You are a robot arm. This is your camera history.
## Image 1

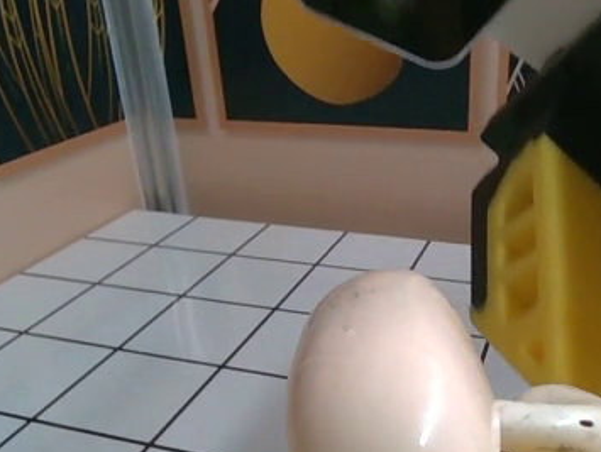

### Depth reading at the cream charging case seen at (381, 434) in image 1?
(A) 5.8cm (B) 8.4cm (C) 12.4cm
(A)

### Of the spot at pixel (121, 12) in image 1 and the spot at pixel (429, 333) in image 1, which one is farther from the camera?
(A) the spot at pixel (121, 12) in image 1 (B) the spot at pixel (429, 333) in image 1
(A)

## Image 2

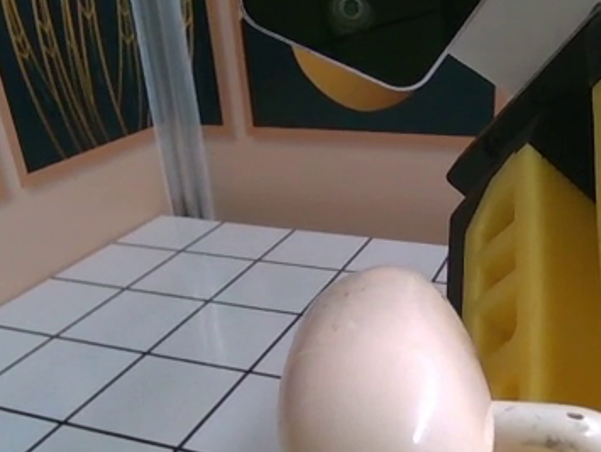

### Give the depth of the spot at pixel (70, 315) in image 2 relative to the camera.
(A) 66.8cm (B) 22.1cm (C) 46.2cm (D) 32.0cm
(A)

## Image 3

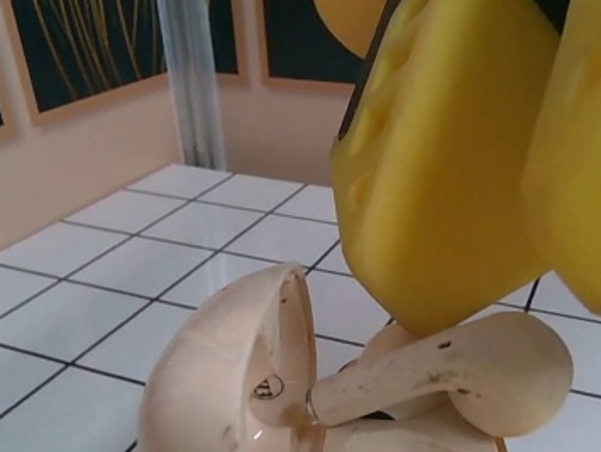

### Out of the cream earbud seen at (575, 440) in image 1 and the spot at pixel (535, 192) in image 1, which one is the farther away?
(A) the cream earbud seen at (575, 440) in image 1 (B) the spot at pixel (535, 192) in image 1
(B)

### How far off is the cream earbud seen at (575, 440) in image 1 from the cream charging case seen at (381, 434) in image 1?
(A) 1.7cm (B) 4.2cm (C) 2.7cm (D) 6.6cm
(C)

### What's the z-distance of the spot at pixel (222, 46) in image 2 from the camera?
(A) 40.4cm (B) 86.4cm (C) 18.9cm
(B)

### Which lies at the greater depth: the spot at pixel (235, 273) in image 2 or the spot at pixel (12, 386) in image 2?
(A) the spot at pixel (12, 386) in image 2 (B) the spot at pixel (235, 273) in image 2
(B)

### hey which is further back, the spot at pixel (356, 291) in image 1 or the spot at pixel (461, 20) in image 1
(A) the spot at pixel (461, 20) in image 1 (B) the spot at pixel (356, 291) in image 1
(A)

